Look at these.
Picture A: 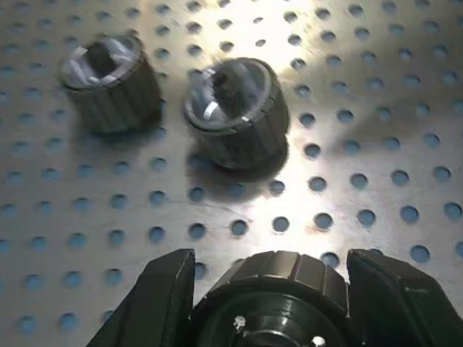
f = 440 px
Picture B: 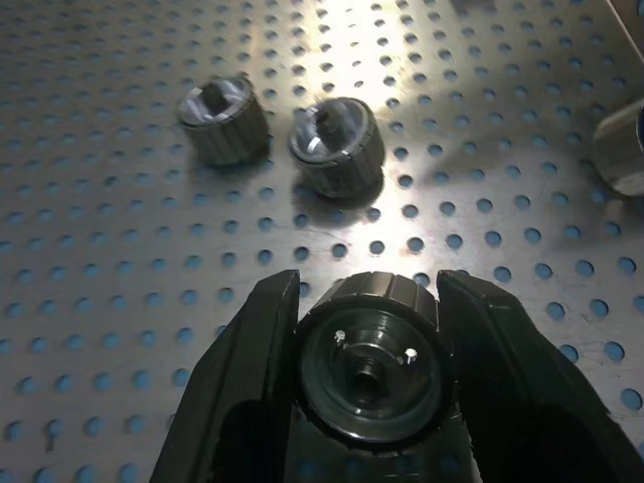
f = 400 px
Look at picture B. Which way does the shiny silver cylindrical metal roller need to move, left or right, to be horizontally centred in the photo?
right
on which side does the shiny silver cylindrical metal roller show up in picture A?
left
